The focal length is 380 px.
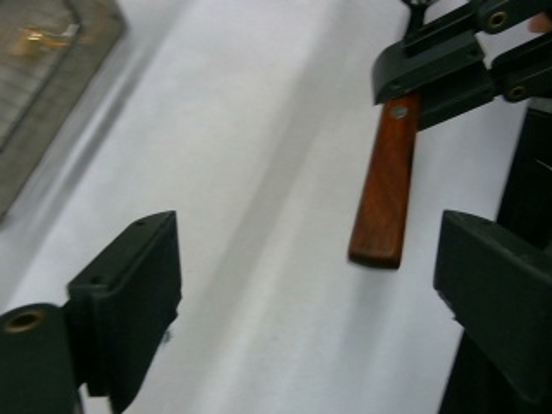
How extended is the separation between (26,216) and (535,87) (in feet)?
0.808

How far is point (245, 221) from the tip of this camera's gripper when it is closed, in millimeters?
96

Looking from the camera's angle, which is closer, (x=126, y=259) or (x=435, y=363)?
(x=126, y=259)

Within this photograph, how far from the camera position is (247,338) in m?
0.191

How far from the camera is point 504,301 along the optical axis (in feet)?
0.242

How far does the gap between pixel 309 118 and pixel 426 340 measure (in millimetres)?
139

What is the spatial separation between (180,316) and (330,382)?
0.272ft

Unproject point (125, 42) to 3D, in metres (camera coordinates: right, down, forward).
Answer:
(-0.093, -0.102, 0.231)

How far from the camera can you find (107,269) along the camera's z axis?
7.0cm

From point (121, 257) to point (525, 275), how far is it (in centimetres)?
7.7

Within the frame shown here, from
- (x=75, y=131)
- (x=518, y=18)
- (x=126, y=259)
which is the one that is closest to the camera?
(x=126, y=259)

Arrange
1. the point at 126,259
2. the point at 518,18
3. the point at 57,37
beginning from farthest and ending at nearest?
the point at 57,37
the point at 518,18
the point at 126,259

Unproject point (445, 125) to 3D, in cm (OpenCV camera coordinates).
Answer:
(10.2, -4.9, 22.4)

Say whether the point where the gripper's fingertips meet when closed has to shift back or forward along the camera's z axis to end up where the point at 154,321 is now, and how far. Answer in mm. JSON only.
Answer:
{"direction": "back", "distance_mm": 32}

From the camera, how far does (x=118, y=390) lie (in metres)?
0.068

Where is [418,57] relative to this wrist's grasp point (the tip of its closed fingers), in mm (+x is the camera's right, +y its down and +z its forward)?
(42, -63, 24)

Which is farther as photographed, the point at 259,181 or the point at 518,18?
the point at 259,181

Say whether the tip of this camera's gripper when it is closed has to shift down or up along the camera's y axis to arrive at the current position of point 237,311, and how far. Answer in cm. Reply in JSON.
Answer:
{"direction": "down", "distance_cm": 4.7}

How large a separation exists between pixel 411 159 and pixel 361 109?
0.337 ft

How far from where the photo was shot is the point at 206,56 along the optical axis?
23.1 centimetres

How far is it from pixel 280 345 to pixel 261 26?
7.55 inches

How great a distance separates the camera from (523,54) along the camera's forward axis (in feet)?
0.460

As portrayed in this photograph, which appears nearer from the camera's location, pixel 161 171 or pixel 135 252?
pixel 135 252

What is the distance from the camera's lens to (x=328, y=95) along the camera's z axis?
8.93 inches

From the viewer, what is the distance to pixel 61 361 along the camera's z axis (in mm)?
54

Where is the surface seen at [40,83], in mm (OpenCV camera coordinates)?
(-117, -61, 185)

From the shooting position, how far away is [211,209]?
0.207 m
